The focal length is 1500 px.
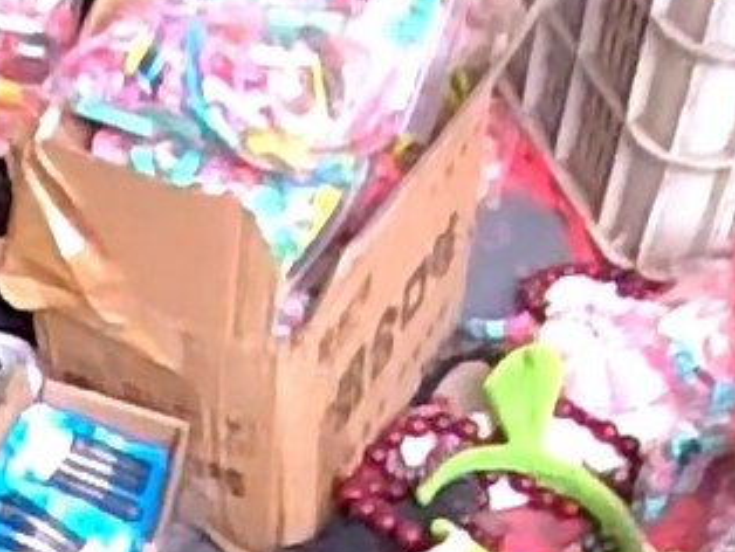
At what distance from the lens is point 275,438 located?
76.4 centimetres

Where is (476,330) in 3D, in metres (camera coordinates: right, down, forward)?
(0.070, 0.036, 0.992)

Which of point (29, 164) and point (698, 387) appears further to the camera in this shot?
point (698, 387)

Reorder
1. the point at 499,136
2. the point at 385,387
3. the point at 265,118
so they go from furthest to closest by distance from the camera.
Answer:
the point at 499,136 > the point at 385,387 > the point at 265,118

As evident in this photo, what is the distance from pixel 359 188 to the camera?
757 mm

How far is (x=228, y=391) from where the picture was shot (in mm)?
742

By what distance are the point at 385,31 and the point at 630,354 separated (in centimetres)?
29.7

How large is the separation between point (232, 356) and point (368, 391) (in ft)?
0.525

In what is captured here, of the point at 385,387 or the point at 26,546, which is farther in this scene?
the point at 385,387

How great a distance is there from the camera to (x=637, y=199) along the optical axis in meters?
1.049

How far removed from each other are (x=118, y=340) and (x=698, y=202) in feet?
1.504

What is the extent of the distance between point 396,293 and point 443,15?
163 mm

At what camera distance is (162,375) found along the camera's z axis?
2.464ft

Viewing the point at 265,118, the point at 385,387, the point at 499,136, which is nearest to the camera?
the point at 265,118

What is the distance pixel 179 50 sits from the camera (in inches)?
28.02

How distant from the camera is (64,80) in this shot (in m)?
0.727

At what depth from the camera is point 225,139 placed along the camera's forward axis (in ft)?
2.310

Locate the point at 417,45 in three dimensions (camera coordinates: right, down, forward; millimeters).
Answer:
(24, -114, 758)

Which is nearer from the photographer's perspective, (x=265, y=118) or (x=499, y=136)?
(x=265, y=118)

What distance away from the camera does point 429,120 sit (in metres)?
0.787

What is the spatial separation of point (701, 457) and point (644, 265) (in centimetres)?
22.4

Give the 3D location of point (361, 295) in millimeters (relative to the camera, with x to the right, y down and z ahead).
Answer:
(-3, 10, 784)

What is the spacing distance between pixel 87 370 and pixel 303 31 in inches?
8.26
